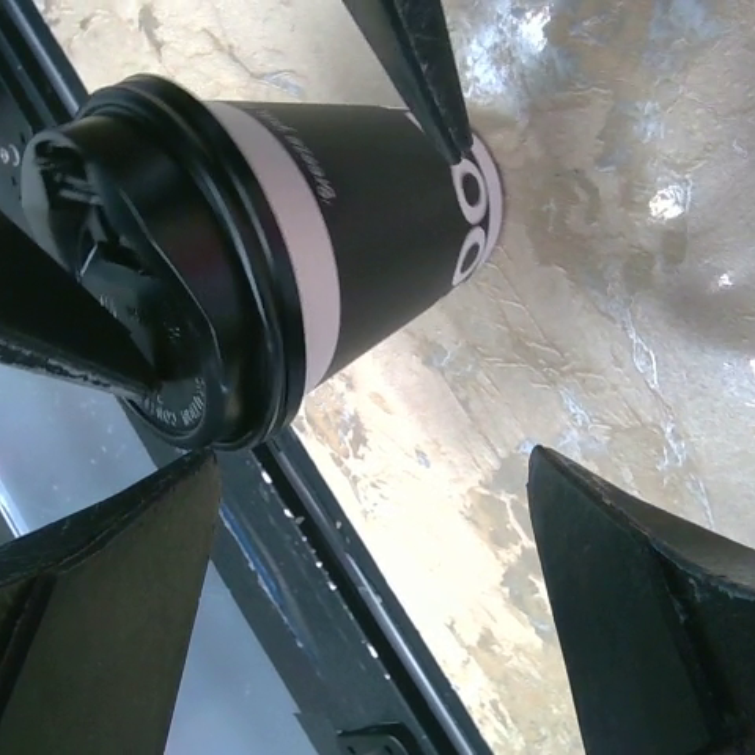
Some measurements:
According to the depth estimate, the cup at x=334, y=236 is 13.4 centimetres from the camera.
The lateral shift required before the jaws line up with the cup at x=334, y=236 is 0.8 centimetres left.
